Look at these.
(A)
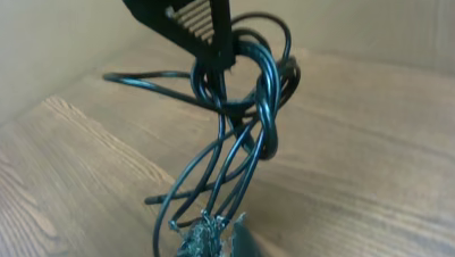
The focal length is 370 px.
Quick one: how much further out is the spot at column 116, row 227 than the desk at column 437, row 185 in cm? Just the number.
8.6

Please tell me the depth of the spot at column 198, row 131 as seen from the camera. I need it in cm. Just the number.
61.2

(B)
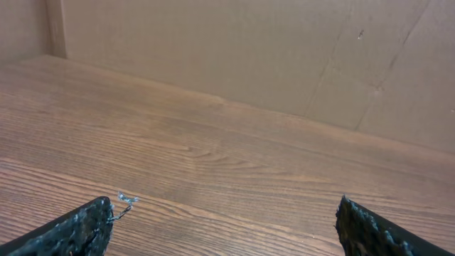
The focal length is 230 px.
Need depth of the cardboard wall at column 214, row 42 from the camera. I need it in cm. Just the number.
56.8

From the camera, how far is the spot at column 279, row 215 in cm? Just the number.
31.6

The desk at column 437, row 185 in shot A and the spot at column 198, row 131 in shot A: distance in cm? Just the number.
35.2

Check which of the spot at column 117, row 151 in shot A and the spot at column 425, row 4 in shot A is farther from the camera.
spot at column 117, row 151 in shot A

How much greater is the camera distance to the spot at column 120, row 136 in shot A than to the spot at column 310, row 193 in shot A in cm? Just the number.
21.8

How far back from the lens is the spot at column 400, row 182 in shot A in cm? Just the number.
42.4

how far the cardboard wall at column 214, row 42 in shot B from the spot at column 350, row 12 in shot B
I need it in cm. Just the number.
31.2

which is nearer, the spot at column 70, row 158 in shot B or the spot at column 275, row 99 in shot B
spot at column 70, row 158 in shot B

